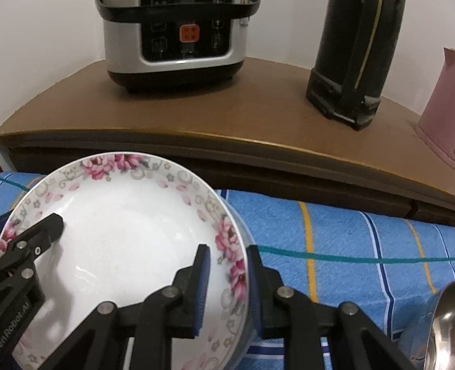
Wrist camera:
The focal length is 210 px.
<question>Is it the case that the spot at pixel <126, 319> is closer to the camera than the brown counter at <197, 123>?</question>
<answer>Yes</answer>
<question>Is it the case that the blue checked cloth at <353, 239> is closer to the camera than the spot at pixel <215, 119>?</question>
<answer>Yes</answer>
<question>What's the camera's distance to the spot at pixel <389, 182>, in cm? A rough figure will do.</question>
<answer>19cm</answer>
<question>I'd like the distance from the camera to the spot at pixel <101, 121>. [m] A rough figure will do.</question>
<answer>0.20m</answer>
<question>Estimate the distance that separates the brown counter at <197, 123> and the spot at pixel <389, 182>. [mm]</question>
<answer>220mm</answer>
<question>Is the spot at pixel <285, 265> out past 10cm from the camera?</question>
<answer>Yes</answer>
